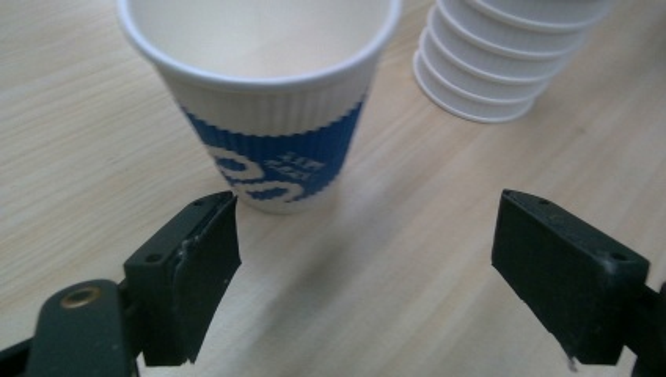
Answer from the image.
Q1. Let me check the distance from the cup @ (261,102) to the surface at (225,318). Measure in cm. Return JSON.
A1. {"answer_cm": 9.1}

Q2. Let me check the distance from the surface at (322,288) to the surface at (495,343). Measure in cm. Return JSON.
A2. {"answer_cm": 7.4}

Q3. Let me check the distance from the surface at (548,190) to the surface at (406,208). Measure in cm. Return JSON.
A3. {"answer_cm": 7.9}

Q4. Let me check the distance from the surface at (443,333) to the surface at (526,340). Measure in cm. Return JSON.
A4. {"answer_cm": 3.5}

